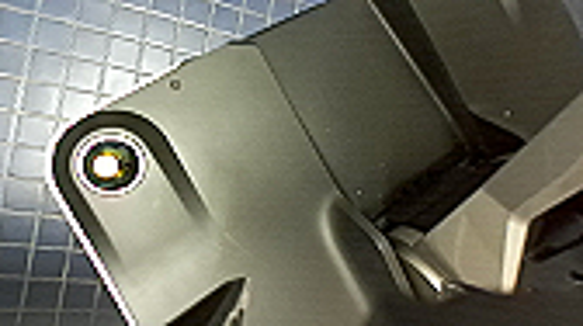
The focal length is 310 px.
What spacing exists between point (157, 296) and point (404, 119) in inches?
13.34

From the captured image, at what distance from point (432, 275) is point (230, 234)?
0.18 m

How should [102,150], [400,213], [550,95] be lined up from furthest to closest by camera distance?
1. [550,95]
2. [400,213]
3. [102,150]

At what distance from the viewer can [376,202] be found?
14.46 inches

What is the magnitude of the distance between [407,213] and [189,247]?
23.0 centimetres

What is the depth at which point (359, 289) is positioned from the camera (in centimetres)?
31.6

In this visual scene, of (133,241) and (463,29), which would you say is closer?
(133,241)

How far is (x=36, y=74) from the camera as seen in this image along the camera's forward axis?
456 mm

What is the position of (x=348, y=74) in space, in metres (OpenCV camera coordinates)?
(0.077, -0.121, 0.392)

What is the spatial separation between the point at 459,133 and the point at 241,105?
0.943 feet

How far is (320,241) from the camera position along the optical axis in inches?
12.52

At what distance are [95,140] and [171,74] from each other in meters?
0.09

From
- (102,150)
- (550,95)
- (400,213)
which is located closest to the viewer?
(102,150)

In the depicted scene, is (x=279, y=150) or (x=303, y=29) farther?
(x=303, y=29)

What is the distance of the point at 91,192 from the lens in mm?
270

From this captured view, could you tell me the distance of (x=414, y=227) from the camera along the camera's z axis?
1.007 feet

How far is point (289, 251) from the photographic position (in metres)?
0.31

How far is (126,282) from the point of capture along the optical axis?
0.28m

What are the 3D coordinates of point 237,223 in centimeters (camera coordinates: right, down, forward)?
(-4.8, 5.1, 30.4)

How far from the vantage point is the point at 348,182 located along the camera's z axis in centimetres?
36.5

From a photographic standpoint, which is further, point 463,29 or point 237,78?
point 463,29

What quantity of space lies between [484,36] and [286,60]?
257 millimetres

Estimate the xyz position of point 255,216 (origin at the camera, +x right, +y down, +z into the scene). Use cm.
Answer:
(-3.2, 4.5, 30.8)
